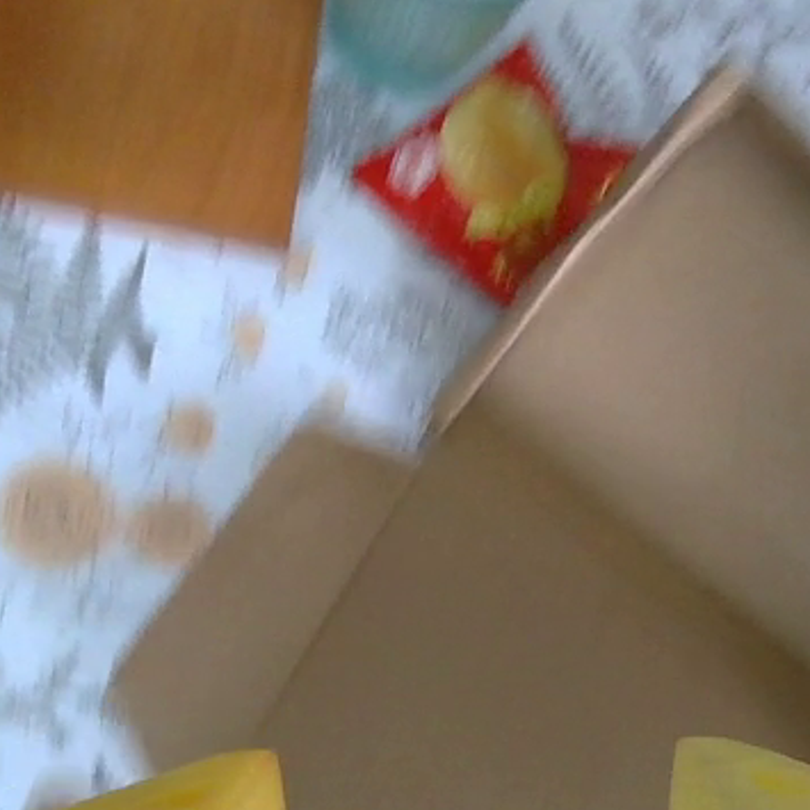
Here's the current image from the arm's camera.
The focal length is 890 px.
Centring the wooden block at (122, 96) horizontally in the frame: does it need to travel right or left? right
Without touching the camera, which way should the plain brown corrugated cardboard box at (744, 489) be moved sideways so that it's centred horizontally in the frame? left
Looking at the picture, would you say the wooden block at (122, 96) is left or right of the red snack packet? left
